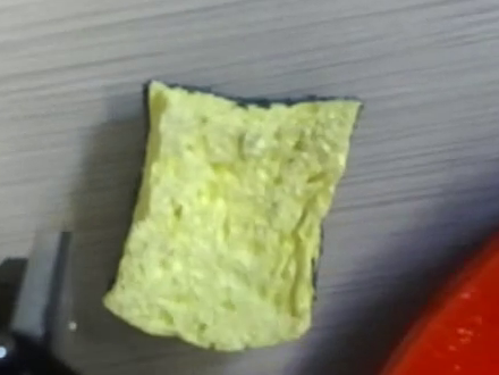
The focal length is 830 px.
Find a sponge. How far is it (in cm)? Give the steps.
Position in the image: (245, 158)
Edge pixels: (203, 345), (252, 103)
Span in the image = sqrt((252 - 203)**2 + (345 - 103)**2) = 247 px
True span ~ 6.4 cm
Depth = focal length * true span / span in the image = 830 * 6.4 / 247 = 21.5 cm
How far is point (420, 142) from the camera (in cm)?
22.3
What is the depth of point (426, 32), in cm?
21.2
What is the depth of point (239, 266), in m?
0.215
